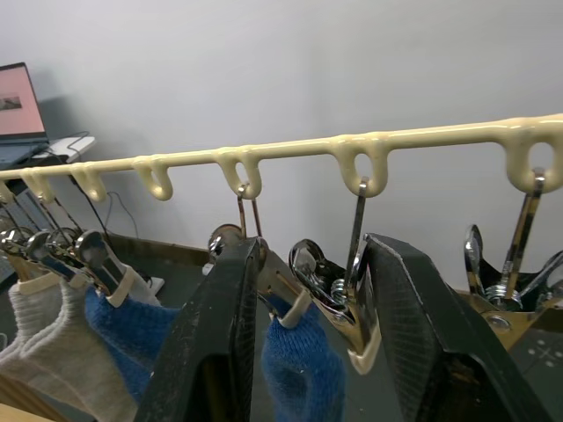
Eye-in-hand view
Check whether the distance from the camera to the spot at pixel (x=252, y=333) is below 30 mm.
1: No
2: Yes
Answer: 1
Compute the depth of the spot at pixel (x=386, y=243) in camera coordinates.
1: 57 mm
2: 92 mm
Answer: 2
Tell me the depth offset from the spot at pixel (x=435, y=316) to the spot at pixel (x=24, y=71).
1: 843 mm
2: 1584 mm
Answer: 1
